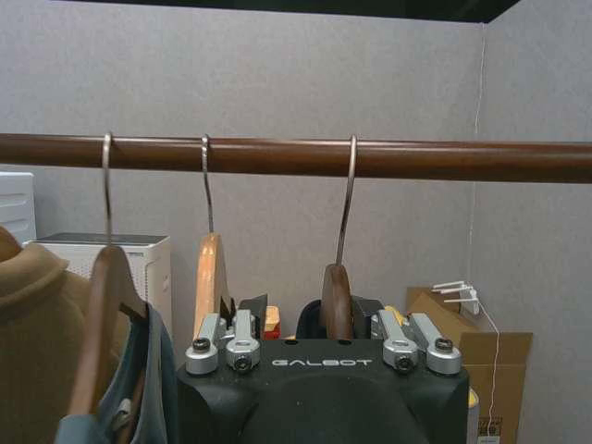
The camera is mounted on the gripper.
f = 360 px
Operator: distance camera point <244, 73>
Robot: 138.1 centimetres
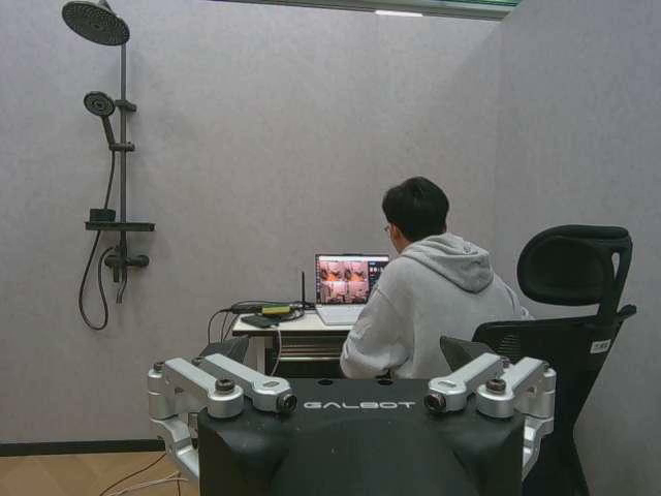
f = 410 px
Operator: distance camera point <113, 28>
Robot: 155.9 centimetres
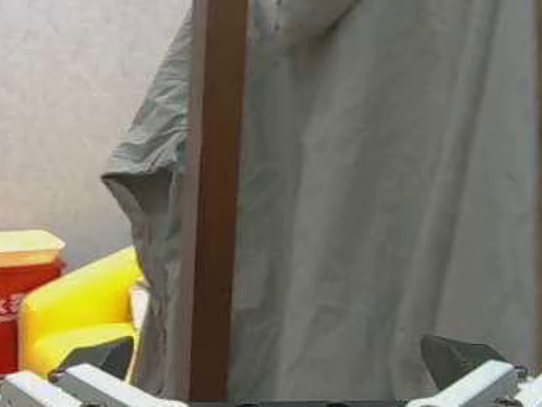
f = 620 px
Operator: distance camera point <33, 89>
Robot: 194.0 centimetres
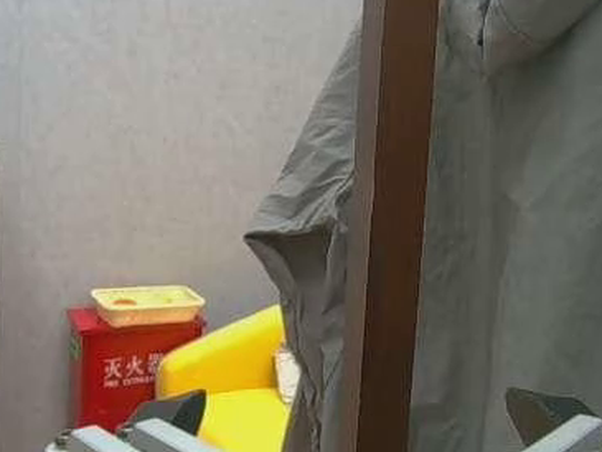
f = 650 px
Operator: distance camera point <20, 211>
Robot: 168.9 centimetres
